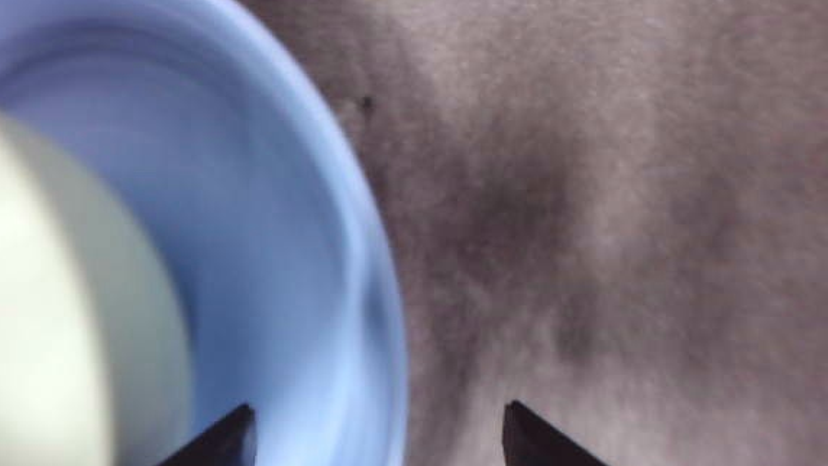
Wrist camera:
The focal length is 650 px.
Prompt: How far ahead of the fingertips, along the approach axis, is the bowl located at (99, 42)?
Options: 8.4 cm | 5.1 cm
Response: 8.4 cm

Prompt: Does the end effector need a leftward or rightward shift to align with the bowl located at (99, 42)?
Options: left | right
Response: left

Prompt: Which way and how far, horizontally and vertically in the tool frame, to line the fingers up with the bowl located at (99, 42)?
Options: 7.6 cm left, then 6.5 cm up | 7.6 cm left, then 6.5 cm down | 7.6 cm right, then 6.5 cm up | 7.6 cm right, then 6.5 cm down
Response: 7.6 cm left, then 6.5 cm up

